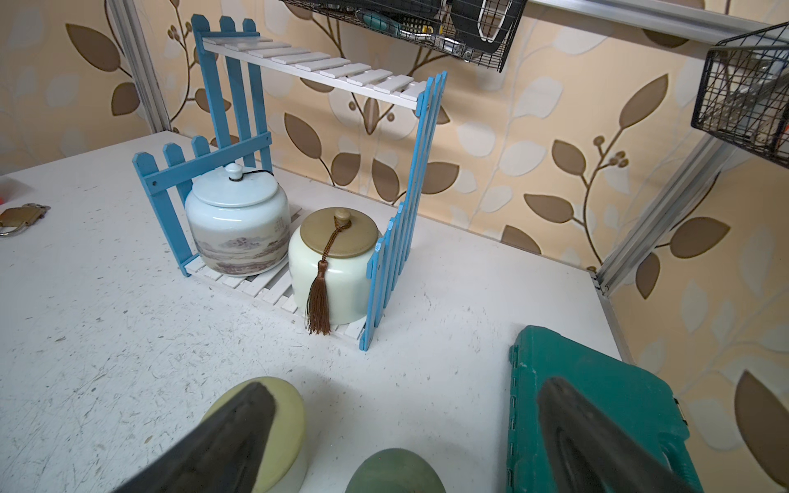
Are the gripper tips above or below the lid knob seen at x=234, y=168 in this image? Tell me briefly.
The gripper tips appear below the lid knob seen at x=234, y=168 in the image.
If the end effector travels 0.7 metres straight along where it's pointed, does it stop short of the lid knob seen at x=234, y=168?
no
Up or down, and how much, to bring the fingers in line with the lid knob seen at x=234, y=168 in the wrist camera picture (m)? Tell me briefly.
0.008 metres up in the wrist view.
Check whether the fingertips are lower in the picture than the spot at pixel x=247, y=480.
No.
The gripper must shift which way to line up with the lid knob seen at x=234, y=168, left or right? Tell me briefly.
It's left for the lid knob seen at x=234, y=168.
